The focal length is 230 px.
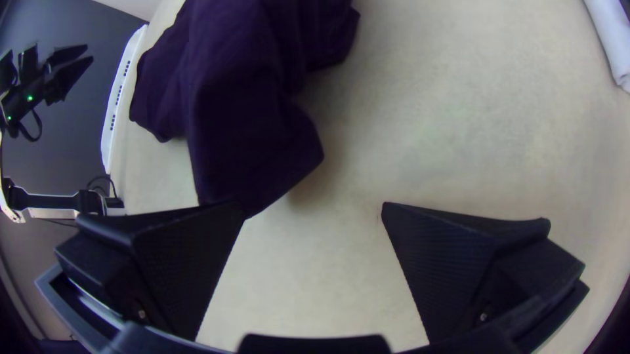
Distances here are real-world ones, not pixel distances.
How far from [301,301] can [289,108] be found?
0.144m

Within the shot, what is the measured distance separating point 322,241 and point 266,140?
0.080 meters

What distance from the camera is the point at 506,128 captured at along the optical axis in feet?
0.311

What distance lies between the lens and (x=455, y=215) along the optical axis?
0.064m

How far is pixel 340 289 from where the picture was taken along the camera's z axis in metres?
0.134

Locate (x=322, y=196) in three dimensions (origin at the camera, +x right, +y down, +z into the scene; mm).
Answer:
(5, 31, 149)

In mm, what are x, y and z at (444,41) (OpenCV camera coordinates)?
(84, -71, 117)

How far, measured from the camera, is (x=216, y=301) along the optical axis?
198 millimetres

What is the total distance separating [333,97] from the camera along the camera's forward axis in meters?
0.153

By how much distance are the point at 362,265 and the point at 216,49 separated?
14.9cm

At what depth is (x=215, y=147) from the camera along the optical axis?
102 millimetres

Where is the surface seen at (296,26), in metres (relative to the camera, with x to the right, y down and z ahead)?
(-0.010, -0.065, 0.106)

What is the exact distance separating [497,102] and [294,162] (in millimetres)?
127

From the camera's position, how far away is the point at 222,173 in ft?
0.353

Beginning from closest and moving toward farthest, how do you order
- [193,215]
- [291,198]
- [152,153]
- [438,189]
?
[193,215], [438,189], [291,198], [152,153]

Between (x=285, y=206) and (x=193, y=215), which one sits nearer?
(x=193, y=215)

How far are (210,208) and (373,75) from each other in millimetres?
123

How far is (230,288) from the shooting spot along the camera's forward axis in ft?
0.612

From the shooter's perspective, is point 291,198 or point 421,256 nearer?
point 421,256

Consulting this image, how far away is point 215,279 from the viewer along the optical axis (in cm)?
7.5

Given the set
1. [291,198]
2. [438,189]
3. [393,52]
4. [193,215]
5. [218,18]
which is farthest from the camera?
[291,198]

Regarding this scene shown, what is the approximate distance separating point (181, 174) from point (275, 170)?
191 millimetres

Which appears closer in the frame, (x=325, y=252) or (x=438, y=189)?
(x=438, y=189)
